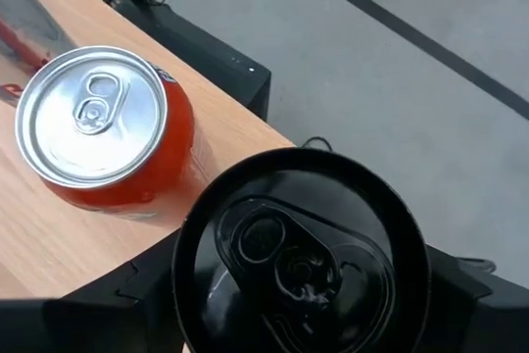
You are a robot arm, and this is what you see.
Q1. Does a 10cm opening suffice to grasp the silver lid across its width?
[A] No
[B] Yes
A1. B

Q2. Estimate how far from the lens the silver lid is.
[A] 16.1cm
[B] 11.5cm
[C] 22.5cm
[D] 8.2cm
A2. B

